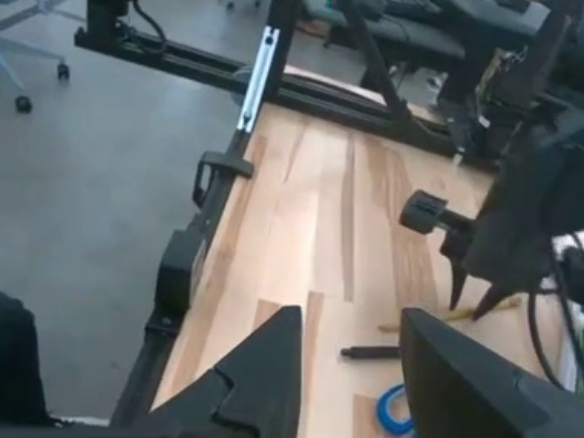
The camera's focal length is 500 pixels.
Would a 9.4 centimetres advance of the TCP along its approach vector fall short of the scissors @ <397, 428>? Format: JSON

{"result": true}

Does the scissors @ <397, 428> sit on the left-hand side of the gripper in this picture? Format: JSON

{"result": false}

